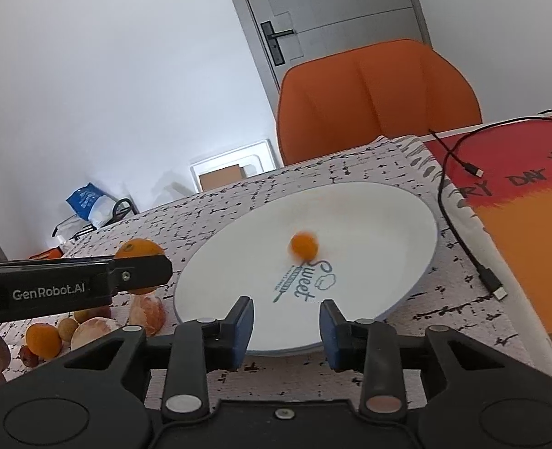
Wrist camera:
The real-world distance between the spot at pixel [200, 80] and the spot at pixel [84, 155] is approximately 35.9 in.
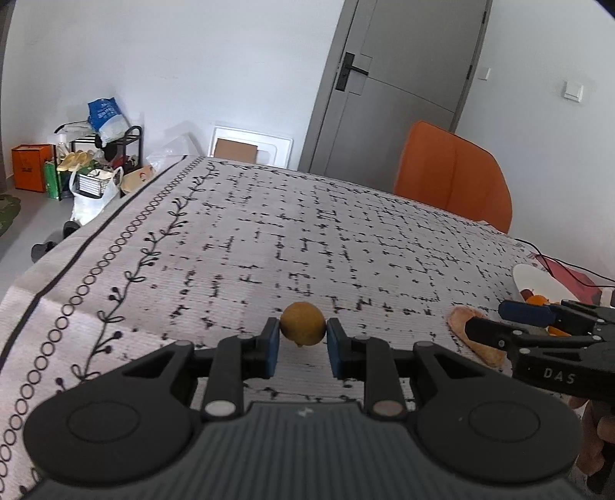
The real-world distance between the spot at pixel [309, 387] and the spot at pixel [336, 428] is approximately 4.3 in.
